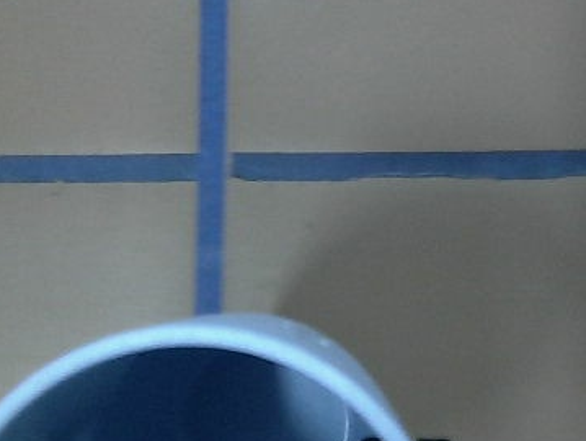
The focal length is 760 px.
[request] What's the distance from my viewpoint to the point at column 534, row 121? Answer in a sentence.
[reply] It's roughly 25.4 cm from the lens.
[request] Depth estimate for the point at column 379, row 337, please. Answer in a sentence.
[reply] The camera is 26.0 cm from the point at column 379, row 337.
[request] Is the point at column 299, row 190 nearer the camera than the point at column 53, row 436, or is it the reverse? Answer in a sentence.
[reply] It looks like the point at column 53, row 436 is nearer.
